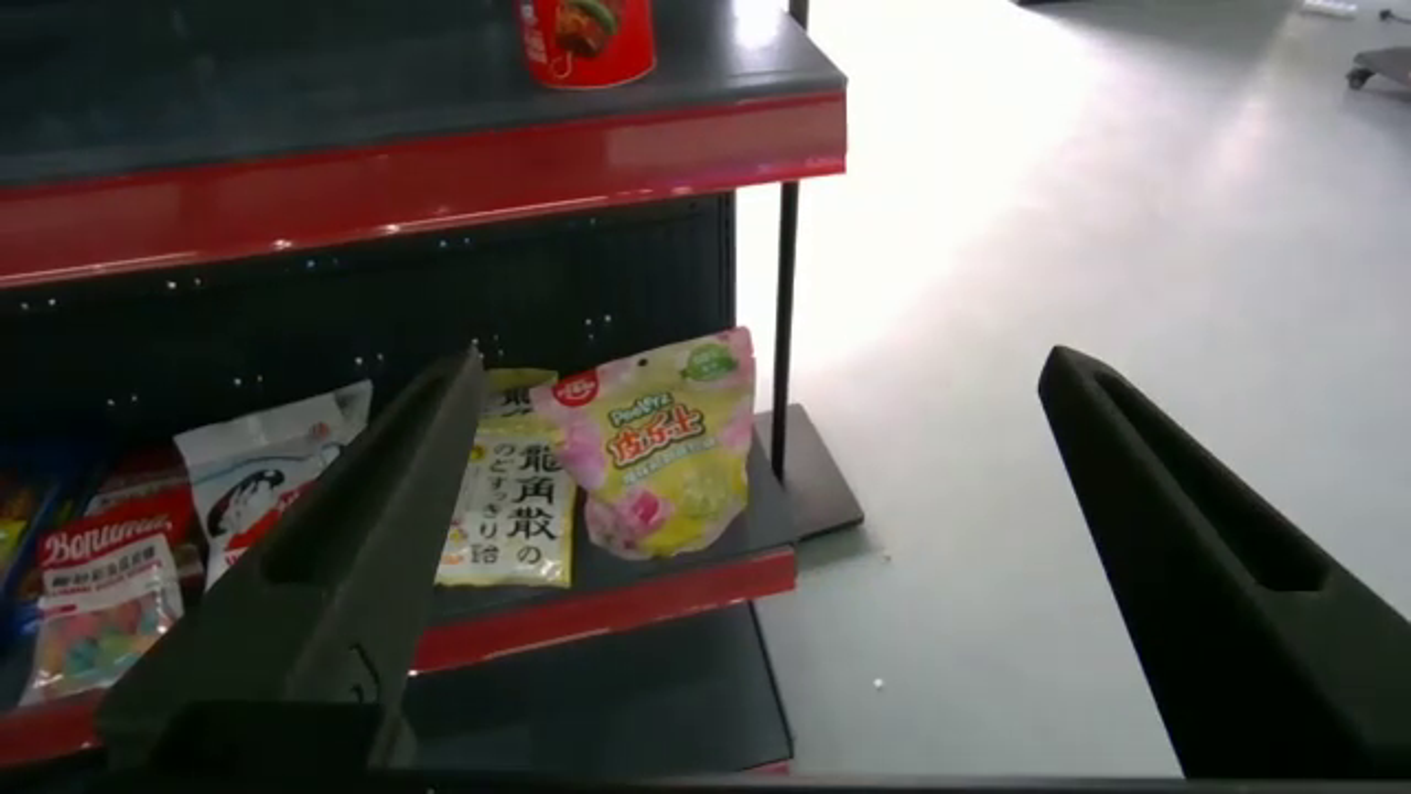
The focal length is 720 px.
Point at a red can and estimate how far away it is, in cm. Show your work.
Pixel: (589, 43)
Endpoints: (525, 44), (653, 44)
Size in the image = 653 - 525 = 128 px
Actual size ≈ 6.1 cm
Depth = focal length · actual size / size in the image = 720 · 6.1 / 128 = 34.3 cm
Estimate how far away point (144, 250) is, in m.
0.312
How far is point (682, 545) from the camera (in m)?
0.655
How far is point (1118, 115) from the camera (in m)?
2.473
